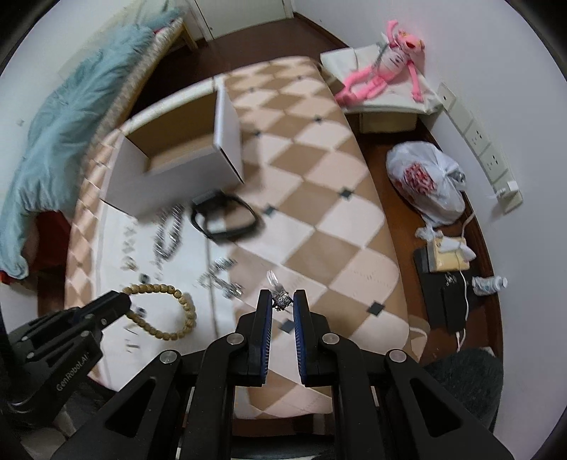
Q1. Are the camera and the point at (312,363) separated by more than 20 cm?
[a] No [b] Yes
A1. a

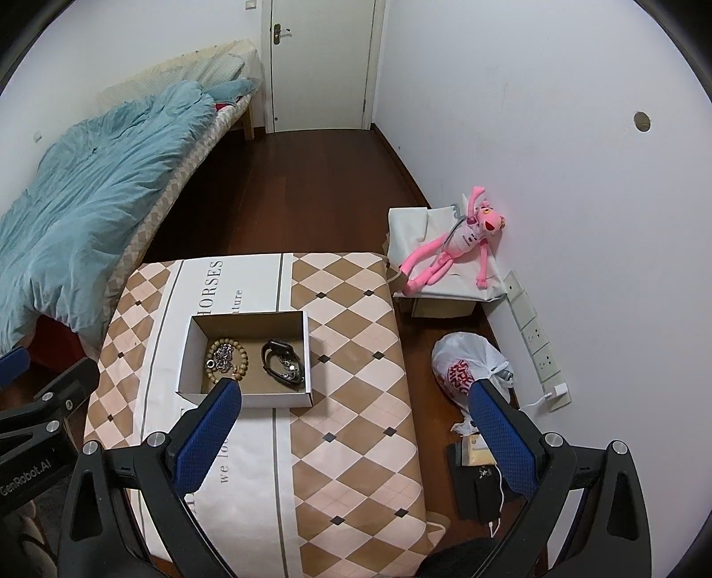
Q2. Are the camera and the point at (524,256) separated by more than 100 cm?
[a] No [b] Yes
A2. a

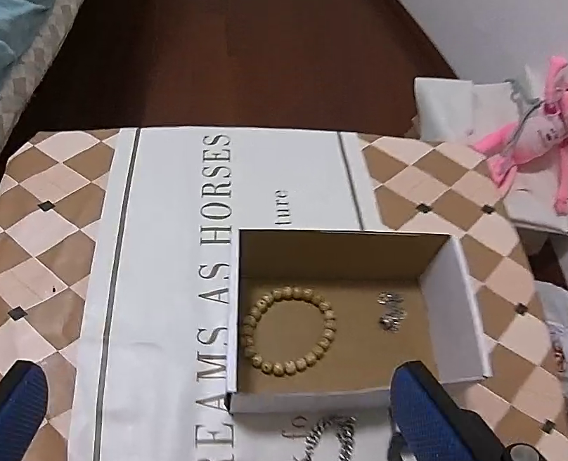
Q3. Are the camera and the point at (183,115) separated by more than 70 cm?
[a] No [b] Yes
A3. b

